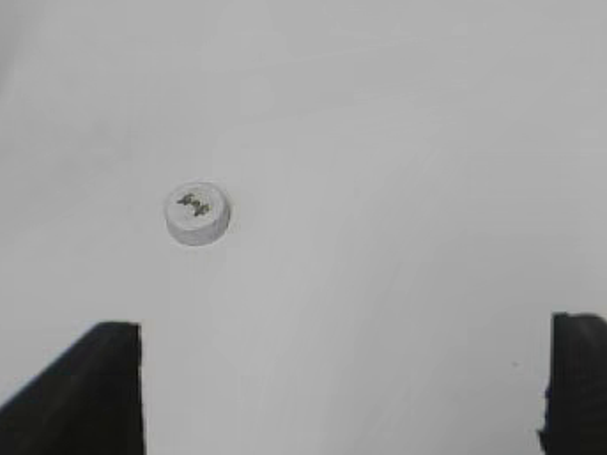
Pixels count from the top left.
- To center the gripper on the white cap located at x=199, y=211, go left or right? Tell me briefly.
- Left, I think.
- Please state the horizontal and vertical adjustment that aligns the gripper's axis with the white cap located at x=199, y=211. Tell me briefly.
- Go 0.067 metres left and 0.102 metres down.
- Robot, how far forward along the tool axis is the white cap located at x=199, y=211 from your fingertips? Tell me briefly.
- I'd say 0.275 metres.
